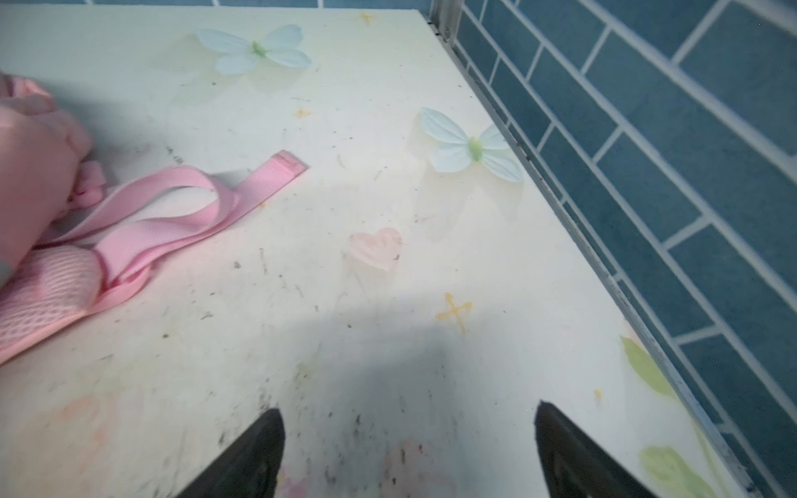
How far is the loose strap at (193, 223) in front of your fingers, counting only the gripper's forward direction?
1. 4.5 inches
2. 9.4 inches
1. 4.5 inches
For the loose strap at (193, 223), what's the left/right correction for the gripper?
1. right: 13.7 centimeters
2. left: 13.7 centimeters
2. left: 13.7 centimeters
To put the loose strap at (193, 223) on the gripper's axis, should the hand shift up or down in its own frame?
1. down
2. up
2. up
